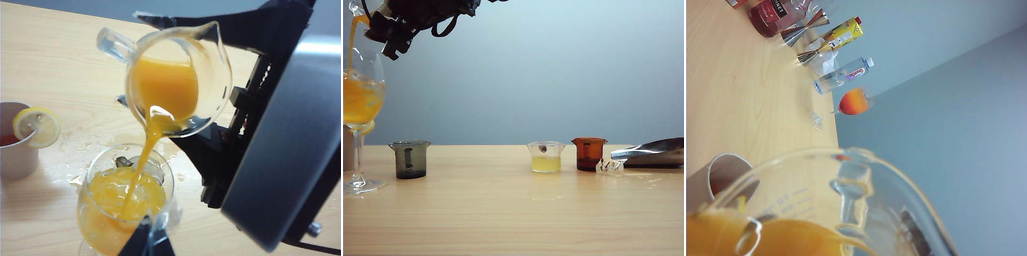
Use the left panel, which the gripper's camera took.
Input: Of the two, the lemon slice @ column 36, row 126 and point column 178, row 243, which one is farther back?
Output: point column 178, row 243
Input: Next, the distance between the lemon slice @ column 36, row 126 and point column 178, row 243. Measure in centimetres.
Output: approx. 25.0 centimetres
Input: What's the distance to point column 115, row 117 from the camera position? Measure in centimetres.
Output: approx. 47.4 centimetres
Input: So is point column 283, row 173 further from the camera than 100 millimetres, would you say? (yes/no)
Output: no
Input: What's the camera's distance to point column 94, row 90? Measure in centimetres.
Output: approx. 50.4 centimetres
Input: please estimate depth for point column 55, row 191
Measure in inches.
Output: approx. 13.9 inches
